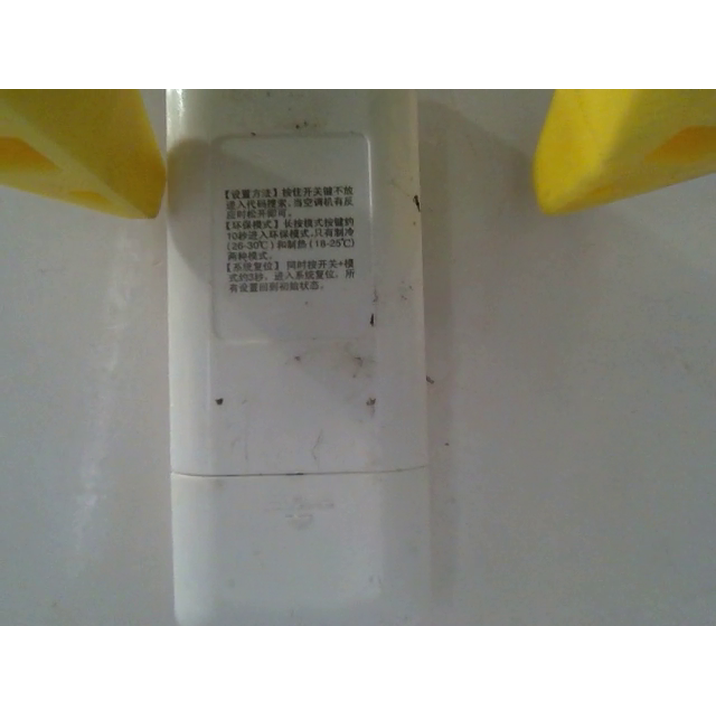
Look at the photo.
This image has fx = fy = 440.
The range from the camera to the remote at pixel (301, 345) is nine centimetres.
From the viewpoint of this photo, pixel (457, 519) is ten centimetres away.
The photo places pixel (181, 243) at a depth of nine centimetres.
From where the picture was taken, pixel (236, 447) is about eight centimetres away.
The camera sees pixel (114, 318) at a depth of ten centimetres.
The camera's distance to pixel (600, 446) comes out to ten centimetres.
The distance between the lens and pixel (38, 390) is ten centimetres.
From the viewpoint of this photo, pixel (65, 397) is ten centimetres away.
